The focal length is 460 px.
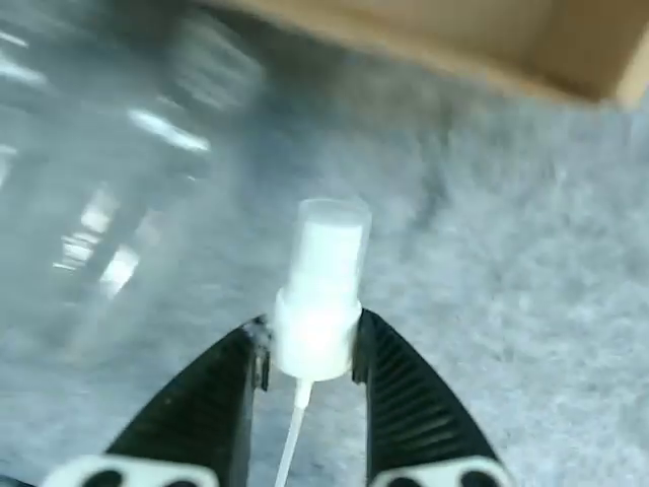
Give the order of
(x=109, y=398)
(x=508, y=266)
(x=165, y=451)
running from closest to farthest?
(x=165, y=451) → (x=508, y=266) → (x=109, y=398)

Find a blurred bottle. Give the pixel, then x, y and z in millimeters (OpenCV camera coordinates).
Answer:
(122, 152), at (-70, -30, 151)

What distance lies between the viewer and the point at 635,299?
16.8 centimetres

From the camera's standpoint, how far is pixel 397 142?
0.477 ft

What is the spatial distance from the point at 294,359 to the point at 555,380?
0.400 feet

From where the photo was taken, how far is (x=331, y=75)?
0.137m

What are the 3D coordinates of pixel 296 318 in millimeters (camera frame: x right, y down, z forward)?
(-11, 20, 120)

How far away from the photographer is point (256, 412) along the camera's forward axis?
0.200 metres

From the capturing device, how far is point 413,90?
0.452 feet

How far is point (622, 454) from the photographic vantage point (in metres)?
0.204

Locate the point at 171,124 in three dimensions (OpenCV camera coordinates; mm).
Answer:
(-52, -38, 146)

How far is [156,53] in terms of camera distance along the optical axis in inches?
5.33

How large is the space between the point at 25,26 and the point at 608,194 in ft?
0.613

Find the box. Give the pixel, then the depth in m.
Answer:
(455, 30), 0.128 m

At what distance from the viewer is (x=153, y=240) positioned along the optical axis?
0.165 metres

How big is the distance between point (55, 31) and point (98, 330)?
110 millimetres

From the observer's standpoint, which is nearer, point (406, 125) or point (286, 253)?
point (406, 125)

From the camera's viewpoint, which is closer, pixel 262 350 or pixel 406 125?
pixel 262 350

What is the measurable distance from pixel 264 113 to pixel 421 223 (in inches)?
2.51
